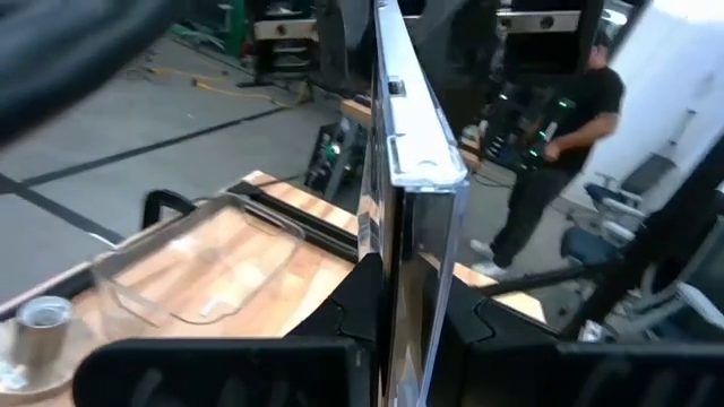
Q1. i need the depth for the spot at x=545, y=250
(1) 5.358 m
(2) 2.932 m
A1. 2

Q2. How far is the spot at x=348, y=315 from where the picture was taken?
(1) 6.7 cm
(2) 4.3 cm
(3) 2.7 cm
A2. 1

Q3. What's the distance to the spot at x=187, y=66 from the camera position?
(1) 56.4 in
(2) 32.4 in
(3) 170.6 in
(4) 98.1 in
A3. 3

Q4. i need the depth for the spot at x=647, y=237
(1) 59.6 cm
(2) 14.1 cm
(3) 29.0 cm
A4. 1

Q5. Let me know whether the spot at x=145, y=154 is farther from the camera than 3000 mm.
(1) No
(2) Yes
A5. 1

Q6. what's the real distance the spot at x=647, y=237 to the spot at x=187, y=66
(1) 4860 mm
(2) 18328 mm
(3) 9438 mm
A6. 1

